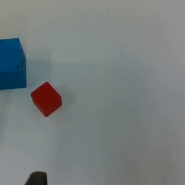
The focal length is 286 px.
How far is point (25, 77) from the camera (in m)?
0.396
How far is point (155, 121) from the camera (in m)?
0.366
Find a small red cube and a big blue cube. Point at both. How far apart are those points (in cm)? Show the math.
Small red cube: pixel (46, 99), depth ≈ 36.2 cm
Big blue cube: pixel (3, 63), depth ≈ 35.9 cm
Offset across the image ≈ 6.9 cm
Depth offset = 36.2 - 35.9 = 0.3 cm
Straight-line distance = sqrt(offset across the image^2 + depth offset^2) = sqrt(6.9^2 + 0.3^2) = 6.9 cm
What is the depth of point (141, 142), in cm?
35.8
